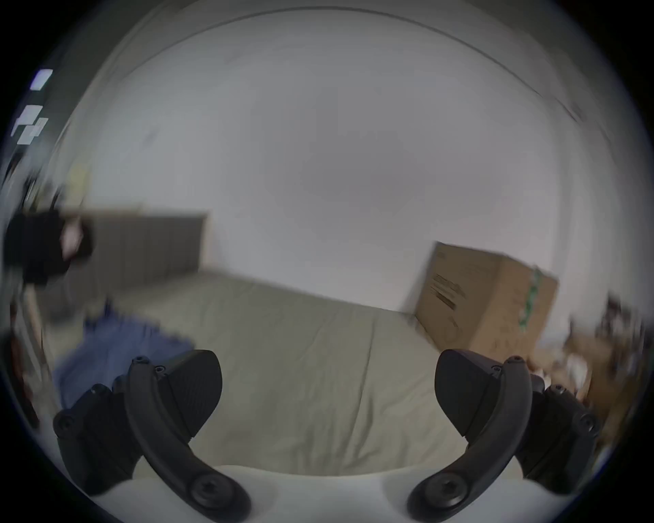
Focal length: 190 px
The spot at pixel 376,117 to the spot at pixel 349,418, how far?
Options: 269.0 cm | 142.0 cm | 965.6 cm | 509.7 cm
142.0 cm
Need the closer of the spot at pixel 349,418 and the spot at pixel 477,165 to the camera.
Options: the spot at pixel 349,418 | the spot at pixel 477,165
the spot at pixel 349,418
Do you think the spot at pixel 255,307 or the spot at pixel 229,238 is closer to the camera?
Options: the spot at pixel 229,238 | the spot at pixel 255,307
the spot at pixel 255,307
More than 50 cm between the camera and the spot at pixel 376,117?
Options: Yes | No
Yes
